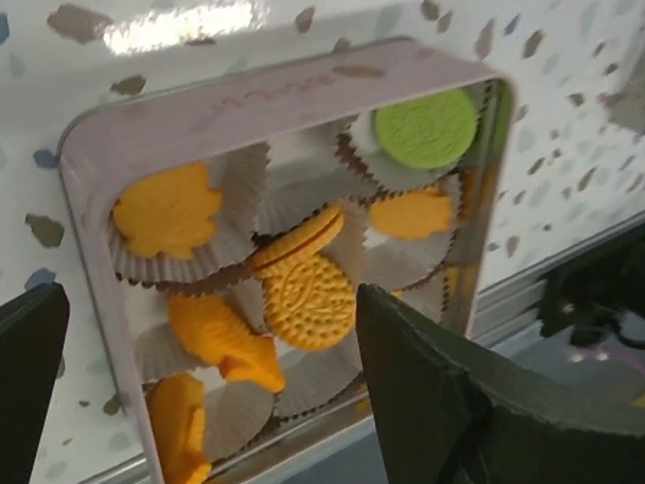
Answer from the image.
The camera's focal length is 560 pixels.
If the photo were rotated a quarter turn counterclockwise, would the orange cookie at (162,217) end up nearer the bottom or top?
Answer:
bottom
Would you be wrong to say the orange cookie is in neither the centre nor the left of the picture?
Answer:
yes
